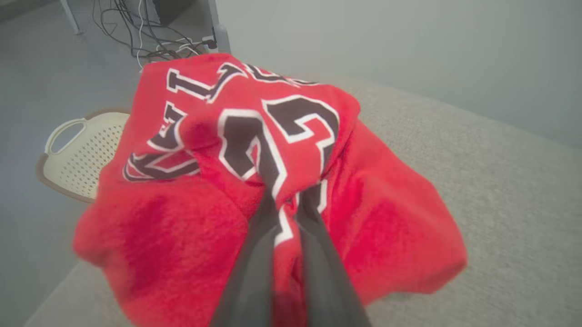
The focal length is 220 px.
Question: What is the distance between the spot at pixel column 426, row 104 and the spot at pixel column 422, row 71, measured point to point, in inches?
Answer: About 11.9 in apart.

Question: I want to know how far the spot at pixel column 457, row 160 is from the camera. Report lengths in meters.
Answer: Close to 0.182 m.

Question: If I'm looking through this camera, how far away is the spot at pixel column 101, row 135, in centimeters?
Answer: 60.3 cm, roughly.

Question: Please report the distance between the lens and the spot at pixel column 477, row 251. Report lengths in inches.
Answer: Roughly 5.4 in.

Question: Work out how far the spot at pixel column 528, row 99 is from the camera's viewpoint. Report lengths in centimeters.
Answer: Depth: 40.0 cm.

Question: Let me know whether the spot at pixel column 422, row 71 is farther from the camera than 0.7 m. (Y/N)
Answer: N.

